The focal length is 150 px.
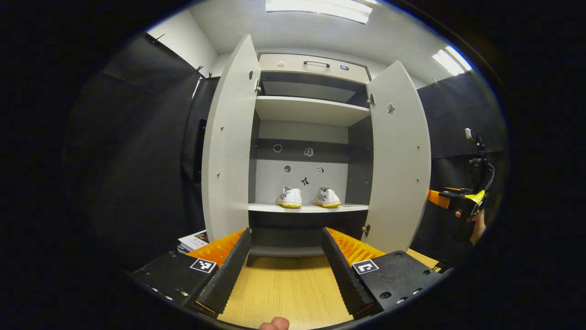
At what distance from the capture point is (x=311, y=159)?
0.74 metres

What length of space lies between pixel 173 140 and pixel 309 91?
894mm

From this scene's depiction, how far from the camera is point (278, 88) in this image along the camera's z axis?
64.8 cm

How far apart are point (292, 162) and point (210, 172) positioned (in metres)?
0.54

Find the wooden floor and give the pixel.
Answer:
(284,293)

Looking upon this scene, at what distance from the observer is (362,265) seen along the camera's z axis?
65 millimetres

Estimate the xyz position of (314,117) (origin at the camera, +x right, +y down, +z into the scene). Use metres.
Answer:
(0.109, -0.267, 0.661)

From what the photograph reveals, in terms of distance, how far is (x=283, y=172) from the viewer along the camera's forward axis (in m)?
0.74

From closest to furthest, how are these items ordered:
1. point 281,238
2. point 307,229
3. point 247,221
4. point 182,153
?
point 247,221, point 281,238, point 307,229, point 182,153

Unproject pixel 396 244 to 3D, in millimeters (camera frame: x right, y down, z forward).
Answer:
(309, 261, 289)

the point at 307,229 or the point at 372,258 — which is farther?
the point at 307,229

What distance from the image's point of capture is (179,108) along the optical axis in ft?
2.31

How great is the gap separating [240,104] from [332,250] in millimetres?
393

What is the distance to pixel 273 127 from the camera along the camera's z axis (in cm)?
73.0

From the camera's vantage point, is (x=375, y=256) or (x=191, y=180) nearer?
(x=375, y=256)

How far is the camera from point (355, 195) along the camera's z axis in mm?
624

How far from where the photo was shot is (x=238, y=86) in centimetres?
29.8

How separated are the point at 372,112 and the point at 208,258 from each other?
2.135 feet
